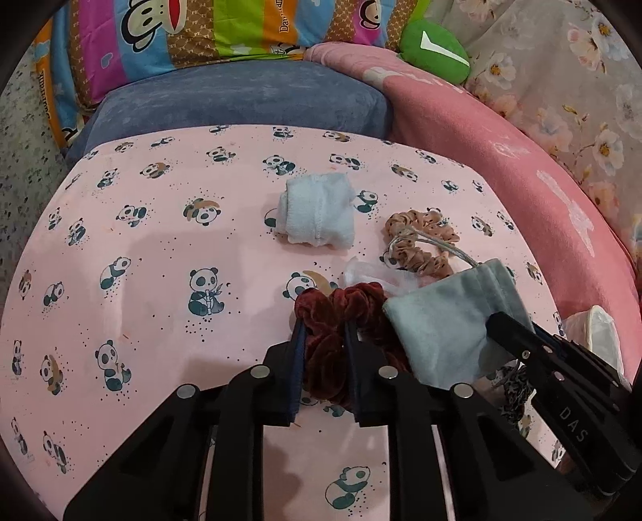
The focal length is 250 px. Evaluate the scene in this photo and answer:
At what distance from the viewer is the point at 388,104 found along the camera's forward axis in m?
0.526

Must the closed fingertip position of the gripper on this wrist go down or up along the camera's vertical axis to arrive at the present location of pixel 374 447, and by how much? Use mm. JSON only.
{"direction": "down", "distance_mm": 72}

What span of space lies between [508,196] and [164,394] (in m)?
0.542

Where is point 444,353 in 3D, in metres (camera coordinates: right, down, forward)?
(0.066, 0.050, 0.120)

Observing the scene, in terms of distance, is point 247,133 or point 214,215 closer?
point 214,215

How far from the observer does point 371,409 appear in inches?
2.56

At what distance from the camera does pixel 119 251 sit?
0.479 feet

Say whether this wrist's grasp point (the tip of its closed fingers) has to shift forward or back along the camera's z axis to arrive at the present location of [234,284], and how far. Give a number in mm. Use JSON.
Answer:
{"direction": "forward", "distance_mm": 22}

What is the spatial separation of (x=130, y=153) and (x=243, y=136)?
0.508ft

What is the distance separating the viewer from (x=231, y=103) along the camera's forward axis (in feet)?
1.119

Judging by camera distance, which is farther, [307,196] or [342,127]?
[342,127]

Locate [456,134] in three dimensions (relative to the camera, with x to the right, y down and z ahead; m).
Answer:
(0.266, -0.264, 0.408)

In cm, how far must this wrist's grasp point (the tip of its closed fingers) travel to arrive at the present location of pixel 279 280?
5.0

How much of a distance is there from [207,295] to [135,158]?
0.726ft

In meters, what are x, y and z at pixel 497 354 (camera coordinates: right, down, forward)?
(0.105, 0.056, 0.118)

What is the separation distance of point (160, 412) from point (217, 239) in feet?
0.447

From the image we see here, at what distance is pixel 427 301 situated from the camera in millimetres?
134

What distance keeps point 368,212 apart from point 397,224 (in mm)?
33

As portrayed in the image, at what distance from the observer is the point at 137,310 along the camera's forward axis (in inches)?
4.99

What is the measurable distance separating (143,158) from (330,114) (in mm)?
394

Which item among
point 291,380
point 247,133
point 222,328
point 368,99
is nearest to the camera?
point 291,380

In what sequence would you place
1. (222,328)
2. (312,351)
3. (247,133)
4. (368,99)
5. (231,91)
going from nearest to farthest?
(312,351), (222,328), (247,133), (231,91), (368,99)

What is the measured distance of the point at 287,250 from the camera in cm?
17.6

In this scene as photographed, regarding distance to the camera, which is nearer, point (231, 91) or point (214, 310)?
point (214, 310)

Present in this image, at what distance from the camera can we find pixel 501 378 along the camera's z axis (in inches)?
5.75

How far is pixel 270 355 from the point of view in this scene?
9.1cm

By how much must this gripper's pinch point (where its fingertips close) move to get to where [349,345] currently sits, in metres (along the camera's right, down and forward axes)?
(0.010, 0.000, -0.030)
